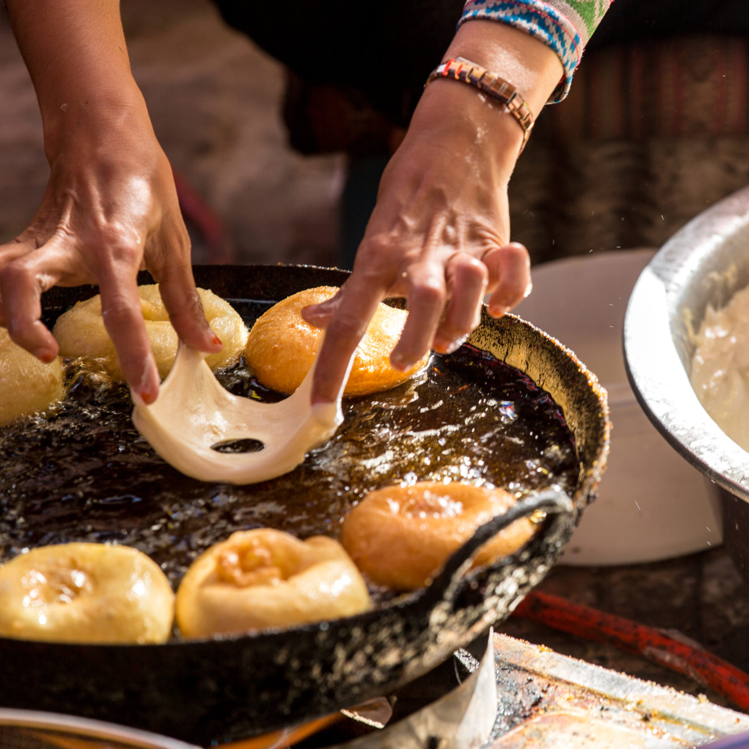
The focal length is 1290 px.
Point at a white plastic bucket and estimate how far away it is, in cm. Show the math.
Position in the image: (639, 452)
Edge pixels: (573, 259), (661, 558)
Apparent size = √((661 - 573)² + (558 - 259)²) = 312 px
Physical size ≈ 27.4 cm
Distance = focal length × physical size / apparent size = 1290 × 27.4 / 312 = 113.3 cm
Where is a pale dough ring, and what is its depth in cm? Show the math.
Position in the image: (230, 418)
Edge pixels: (133, 414), (328, 436)
Apparent size = √((328 - 133)² + (436 - 414)²) = 196 px
Physical size ≈ 10.8 cm
Distance = focal length × physical size / apparent size = 1290 × 10.8 / 196 = 71.1 cm
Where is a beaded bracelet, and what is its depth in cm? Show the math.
Position in the image: (488, 89)
Edge pixels: (444, 62), (535, 121)
Apparent size = √((535 - 444)² + (121 - 62)²) = 108 px
Physical size ≈ 6.2 cm
Distance = focal length × physical size / apparent size = 1290 × 6.2 / 108 = 74.1 cm
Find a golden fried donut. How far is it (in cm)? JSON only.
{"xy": [75, 597], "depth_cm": 60.7}
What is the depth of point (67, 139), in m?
0.78
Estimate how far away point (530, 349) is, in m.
0.78
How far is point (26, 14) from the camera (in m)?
0.82
